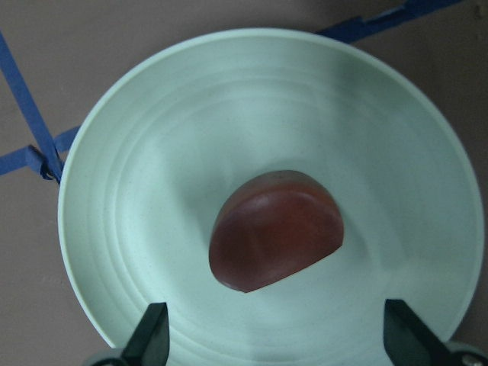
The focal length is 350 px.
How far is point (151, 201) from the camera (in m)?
0.190
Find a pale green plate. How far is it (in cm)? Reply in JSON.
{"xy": [152, 152], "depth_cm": 18.3}
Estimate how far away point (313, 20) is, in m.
0.163
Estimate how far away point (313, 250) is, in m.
0.149
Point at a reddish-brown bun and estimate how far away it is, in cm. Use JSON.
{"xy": [277, 228], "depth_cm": 14.8}
